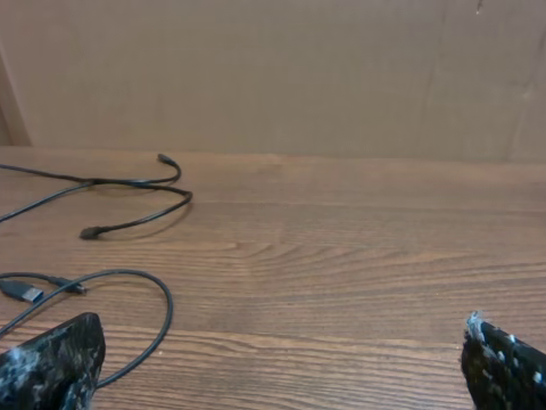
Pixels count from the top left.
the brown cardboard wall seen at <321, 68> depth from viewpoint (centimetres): 55.8
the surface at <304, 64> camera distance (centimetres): 55.7
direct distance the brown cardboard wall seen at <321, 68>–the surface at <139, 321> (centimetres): 43.2
